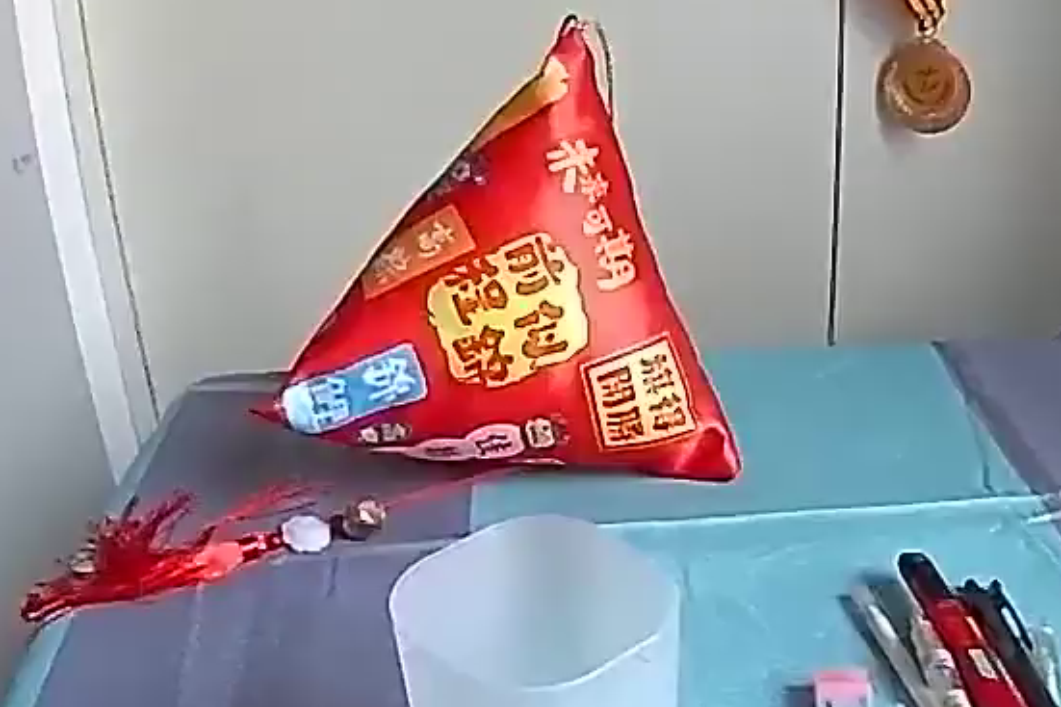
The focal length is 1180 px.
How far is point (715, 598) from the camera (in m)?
0.46
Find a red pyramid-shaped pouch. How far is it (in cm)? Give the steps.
Position in the image: (515, 324)
Edge pixels: (294, 366), (649, 249)
Apparent span = √((649 − 294)² + (366 − 249)²) = 374 px
True span ≈ 15.7 cm
Depth = focal length × true span / apparent span = 1180 × 15.7 / 374 = 49.5 cm
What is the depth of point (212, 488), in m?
0.54
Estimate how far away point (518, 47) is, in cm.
73.7
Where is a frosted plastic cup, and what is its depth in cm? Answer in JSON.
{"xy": [536, 638], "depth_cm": 34.1}
